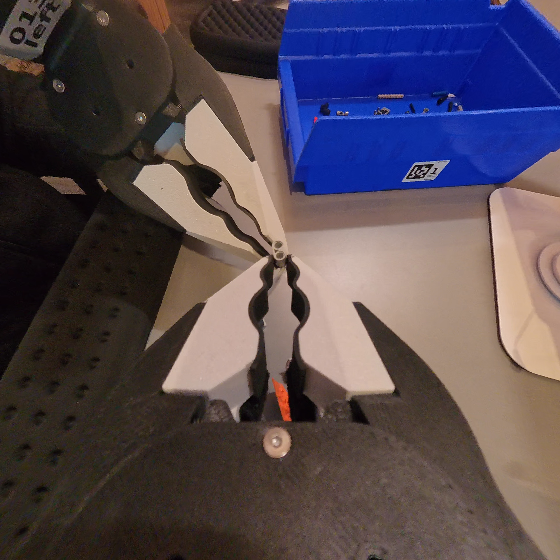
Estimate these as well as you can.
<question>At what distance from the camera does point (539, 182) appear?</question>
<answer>30.8 centimetres.</answer>
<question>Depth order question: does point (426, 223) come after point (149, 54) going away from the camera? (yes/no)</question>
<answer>Yes.</answer>
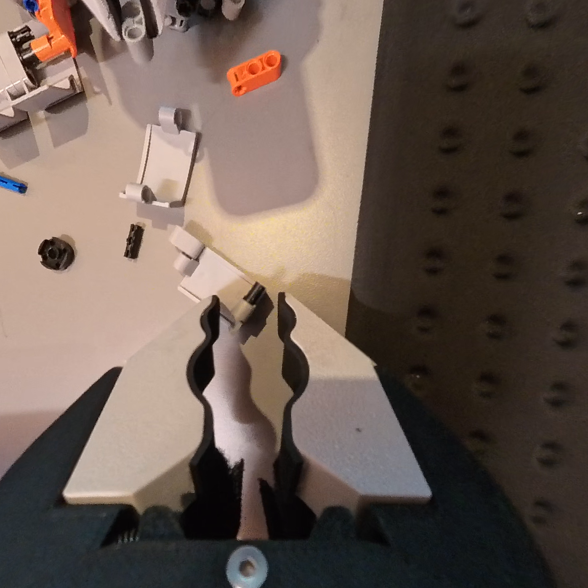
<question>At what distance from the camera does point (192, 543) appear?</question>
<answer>4.6 centimetres.</answer>
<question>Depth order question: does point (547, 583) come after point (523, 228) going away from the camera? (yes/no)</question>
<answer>No.</answer>
